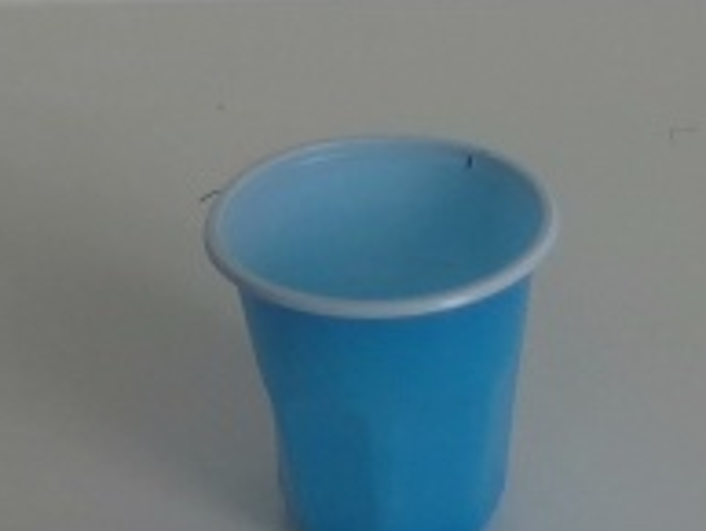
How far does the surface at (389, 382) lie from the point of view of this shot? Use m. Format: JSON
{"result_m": 0.325}
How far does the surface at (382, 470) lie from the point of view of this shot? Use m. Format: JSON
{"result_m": 0.343}
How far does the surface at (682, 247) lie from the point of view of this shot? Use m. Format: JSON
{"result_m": 0.476}
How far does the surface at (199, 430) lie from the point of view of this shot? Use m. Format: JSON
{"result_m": 0.412}
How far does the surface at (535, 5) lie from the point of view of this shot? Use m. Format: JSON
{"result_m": 0.636}
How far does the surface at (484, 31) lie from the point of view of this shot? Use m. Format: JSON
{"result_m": 0.617}
